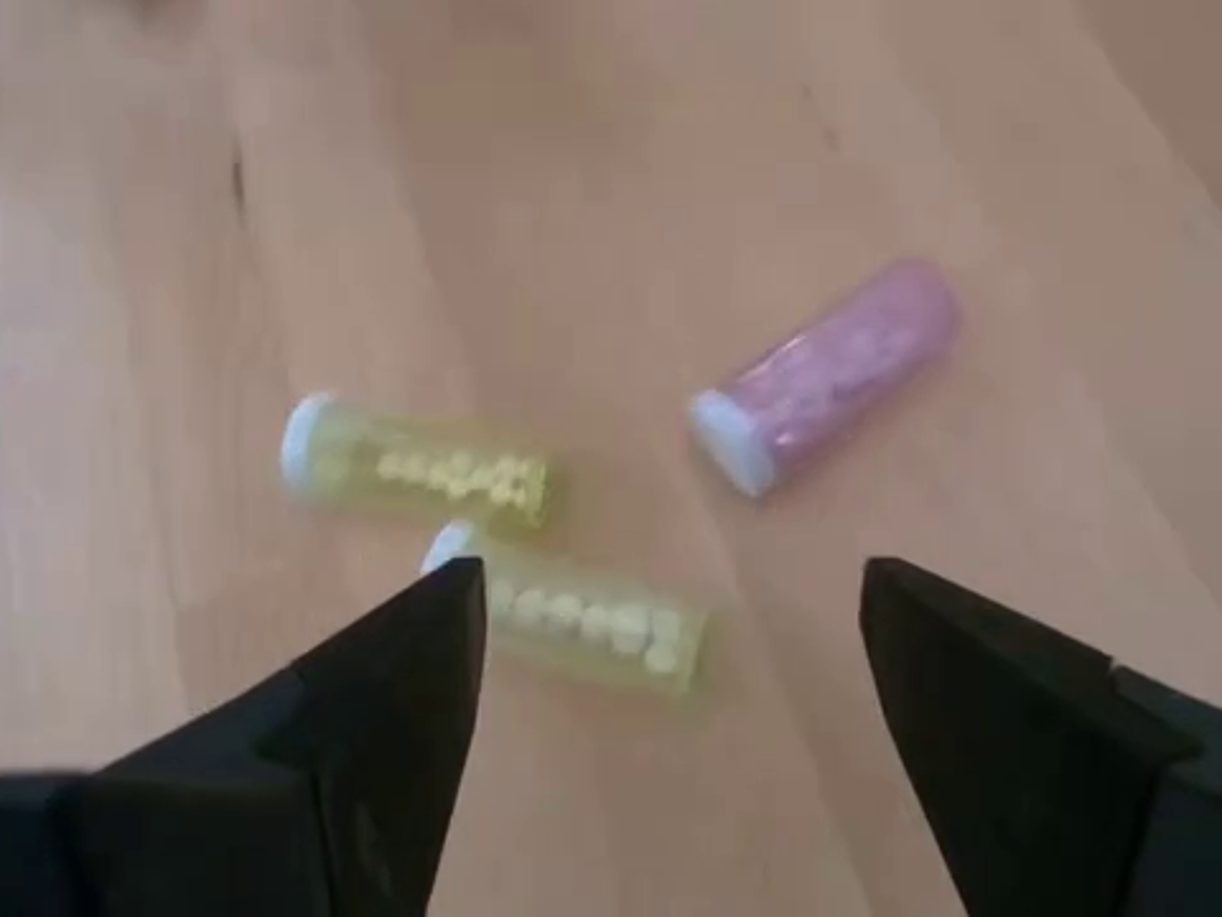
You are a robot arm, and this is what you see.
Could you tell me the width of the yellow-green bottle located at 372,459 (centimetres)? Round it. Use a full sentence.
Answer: The yellow-green bottle located at 372,459 is approximately 2 centimeters in width.
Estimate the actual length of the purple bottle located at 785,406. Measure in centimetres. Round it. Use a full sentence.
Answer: The length of the purple bottle located at 785,406 is about 7 centimeters.
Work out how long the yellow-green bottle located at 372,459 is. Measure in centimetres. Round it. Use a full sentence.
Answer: The longest measurement of the yellow-green bottle located at 372,459 is around 7 centimeters.
